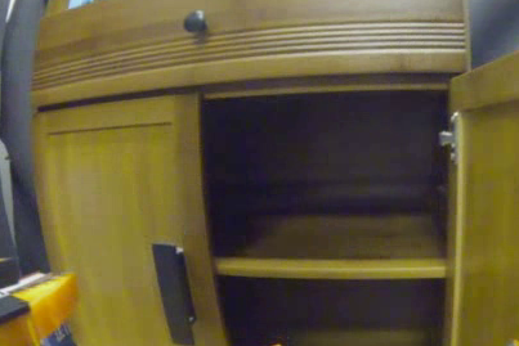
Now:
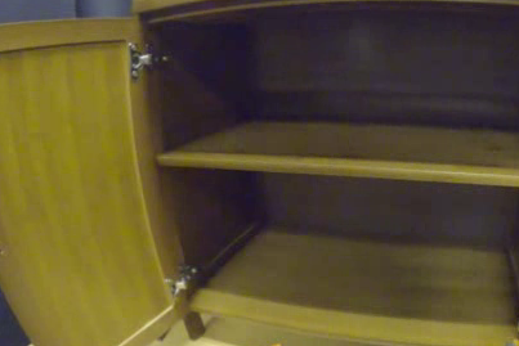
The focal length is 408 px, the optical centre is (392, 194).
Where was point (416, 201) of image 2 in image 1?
[329, 284]
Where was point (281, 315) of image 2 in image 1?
out of view
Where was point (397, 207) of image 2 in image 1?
[311, 291]
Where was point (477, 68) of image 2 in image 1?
[377, 147]
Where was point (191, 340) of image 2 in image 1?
out of view
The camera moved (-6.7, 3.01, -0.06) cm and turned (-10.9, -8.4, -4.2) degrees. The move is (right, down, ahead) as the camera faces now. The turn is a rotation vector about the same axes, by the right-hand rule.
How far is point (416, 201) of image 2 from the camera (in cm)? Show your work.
Match in image 1: (329, 284)
Lens distortion: too large to triangulate
Depth ~ 87.4 cm
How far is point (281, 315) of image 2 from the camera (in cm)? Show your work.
Match in image 1: out of view, so can't triangulate
Depth ~ 61.8 cm
